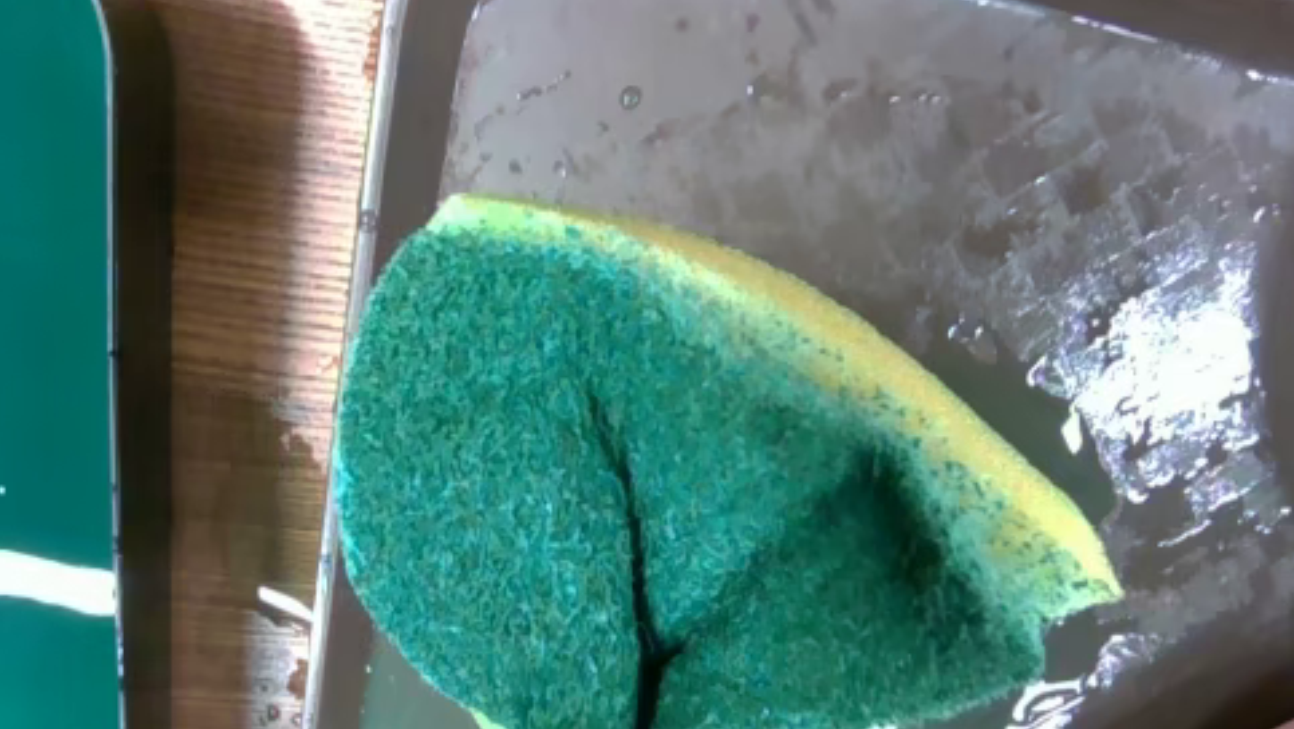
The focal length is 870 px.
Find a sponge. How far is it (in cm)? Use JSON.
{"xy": [671, 505], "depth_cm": 8.1}
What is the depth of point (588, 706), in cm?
7.7
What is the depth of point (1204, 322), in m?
0.20
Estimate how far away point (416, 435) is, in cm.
8.2
